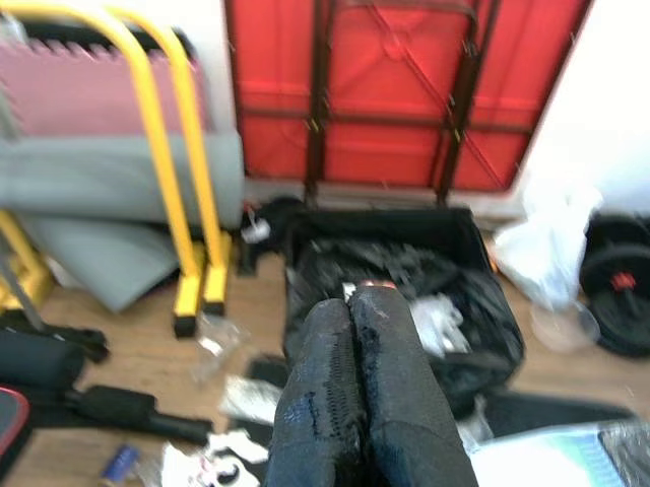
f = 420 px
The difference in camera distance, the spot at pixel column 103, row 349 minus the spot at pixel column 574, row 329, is -16.6cm.
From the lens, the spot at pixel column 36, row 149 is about 101.6cm away.
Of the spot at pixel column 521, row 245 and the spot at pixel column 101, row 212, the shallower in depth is the spot at pixel column 101, row 212.
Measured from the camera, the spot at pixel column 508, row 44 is 104.8cm away.
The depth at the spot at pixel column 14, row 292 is 92.7cm.
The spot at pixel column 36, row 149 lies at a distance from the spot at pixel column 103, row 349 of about 52.3cm.
